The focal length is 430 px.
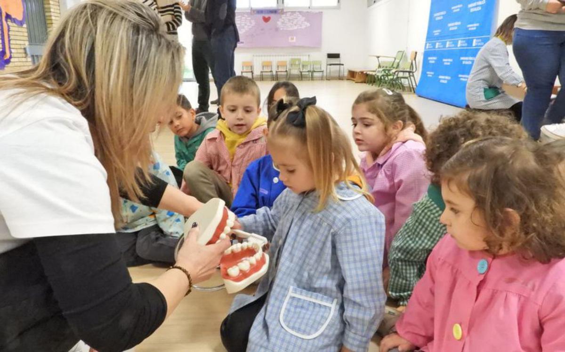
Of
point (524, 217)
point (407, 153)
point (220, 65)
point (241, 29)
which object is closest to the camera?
point (524, 217)

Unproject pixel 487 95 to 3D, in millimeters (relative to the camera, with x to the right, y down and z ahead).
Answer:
(1450, -572, 3018)

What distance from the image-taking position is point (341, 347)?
46.4 inches

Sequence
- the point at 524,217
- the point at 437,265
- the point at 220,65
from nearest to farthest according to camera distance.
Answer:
1. the point at 524,217
2. the point at 437,265
3. the point at 220,65

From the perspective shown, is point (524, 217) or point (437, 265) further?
point (437, 265)

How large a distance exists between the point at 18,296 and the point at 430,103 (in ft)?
22.4

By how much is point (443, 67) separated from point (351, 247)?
257 inches

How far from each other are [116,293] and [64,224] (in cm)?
16

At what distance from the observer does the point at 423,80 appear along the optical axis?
7.86 m

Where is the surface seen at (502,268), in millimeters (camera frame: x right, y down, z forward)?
(455, 191, 880)

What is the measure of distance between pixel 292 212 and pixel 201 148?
106cm

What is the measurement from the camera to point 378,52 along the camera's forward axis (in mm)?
11992

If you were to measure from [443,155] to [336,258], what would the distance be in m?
0.42

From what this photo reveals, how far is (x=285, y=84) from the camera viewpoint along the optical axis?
242 centimetres

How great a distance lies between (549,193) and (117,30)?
0.84 m

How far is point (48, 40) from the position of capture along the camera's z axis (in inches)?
31.3

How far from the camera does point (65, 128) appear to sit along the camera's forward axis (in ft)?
2.22

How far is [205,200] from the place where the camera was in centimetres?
204

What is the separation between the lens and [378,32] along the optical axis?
1180 centimetres

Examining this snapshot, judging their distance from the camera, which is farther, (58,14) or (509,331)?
(58,14)

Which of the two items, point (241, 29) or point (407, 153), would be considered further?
point (241, 29)

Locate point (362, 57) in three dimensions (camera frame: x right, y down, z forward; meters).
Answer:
(2.57, -3.82, 13.69)

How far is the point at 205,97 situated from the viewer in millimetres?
4043
